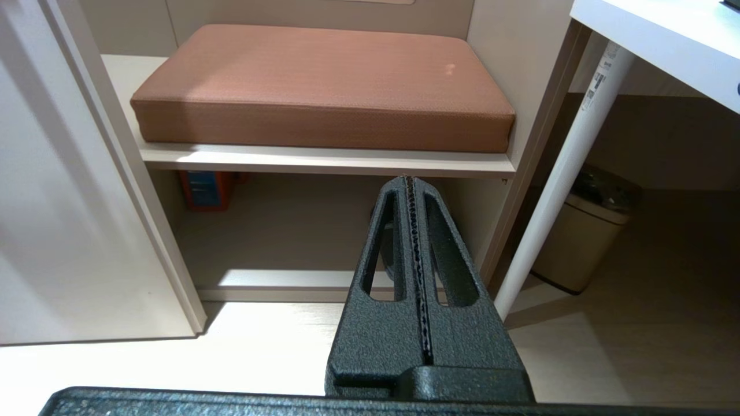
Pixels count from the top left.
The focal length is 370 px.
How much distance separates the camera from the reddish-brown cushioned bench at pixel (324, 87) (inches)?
Approx. 27.1 inches.
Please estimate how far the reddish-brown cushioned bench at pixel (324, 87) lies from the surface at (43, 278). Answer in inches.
Approx. 24.7 inches.
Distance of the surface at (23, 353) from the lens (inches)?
Approx. 31.4 inches.
